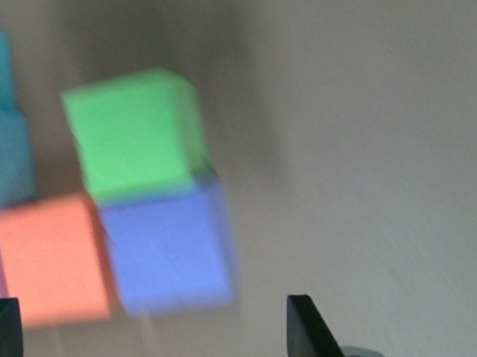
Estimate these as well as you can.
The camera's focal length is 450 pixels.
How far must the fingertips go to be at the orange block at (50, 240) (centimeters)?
I estimate 10.6 cm.
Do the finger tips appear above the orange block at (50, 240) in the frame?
No.
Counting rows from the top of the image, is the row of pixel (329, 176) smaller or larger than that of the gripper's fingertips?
The row number is smaller for pixel (329, 176).
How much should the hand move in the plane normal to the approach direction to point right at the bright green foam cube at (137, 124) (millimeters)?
Move 14 mm to the left and 58 mm up.
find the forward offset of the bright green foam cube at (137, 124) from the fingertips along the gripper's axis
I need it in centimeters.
I'd say 8.3 cm.
